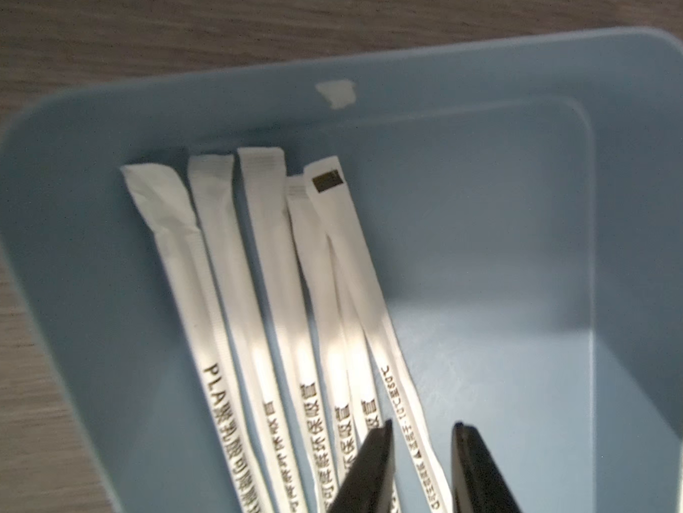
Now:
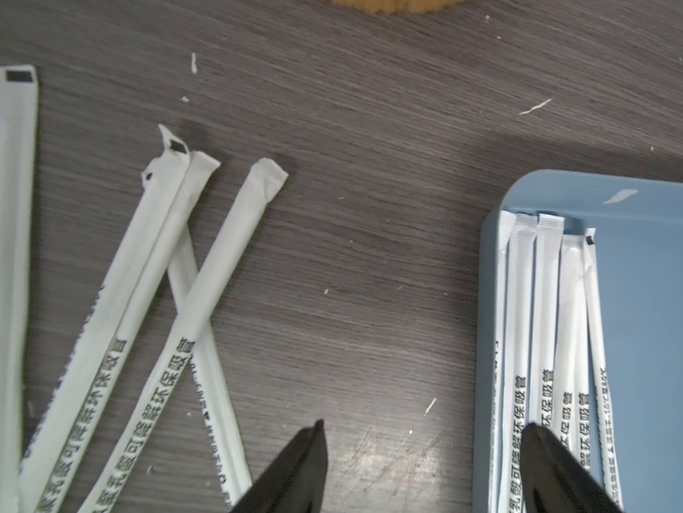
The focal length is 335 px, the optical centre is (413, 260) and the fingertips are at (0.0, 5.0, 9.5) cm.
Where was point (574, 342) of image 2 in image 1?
[338, 337]
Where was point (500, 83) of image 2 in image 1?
out of view
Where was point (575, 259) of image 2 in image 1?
[310, 217]
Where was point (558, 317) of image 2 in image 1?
[308, 306]
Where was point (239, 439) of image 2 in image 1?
out of view
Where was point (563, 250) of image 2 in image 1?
[291, 205]
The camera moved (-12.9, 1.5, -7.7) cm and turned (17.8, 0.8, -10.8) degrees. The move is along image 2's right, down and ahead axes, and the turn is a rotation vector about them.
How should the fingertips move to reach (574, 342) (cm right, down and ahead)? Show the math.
In image 1: (338, 337)
Lens distortion: small
Without the rotation = (338, 337) rotated by (-17.8, -0.8, 10.8) degrees = (298, 440)
Shift in x = 298 - 574 = -276 px
Pixels from centre = 298 - 413 = -115 px
Depth = (focal length * move right - pixels from centre * move ahead) / shift = (335 * (-12.9) - (-115) * (-7.7)) / (-276) = (-4321.5 - 885.5) / (-276) = -5207 / (-276) = 18.9 cm
Right of the camera ≈ 9.1 cm
Down from the camera ≈ 4.3 cm
Offset = (right, down, depth) - fingertips = (9.1, 4.3, 18.9) - (0.0, 5.0, 9.5) = (9.1, -0.7, 9.4) cm
If I closed now, would that point be between the fingertips? no
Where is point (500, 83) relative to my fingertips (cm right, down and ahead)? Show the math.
In image 1: out of view, so can't triangulate
Depth by eye ≈ 19.9 cm
Right of the camera ≈ 5.2 cm
Down from the camera ≈ -9.9 cm
Offset = (right, down, depth) - fingertips = (5.2, -9.9, 19.9) - (0.0, 5.0, 9.5) = (5.2, -14.9, 10.4) cm
If I closed now, would that point be between the fingertips? no
